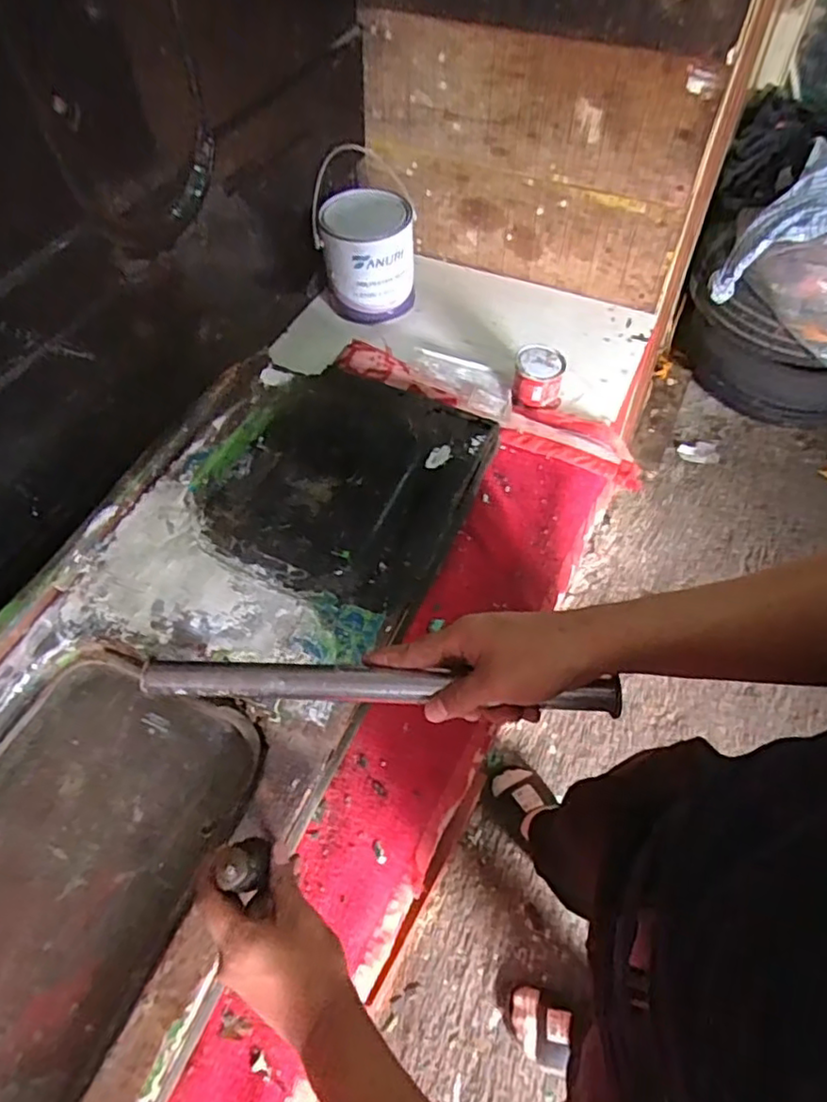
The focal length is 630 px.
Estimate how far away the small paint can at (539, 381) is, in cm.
93.4
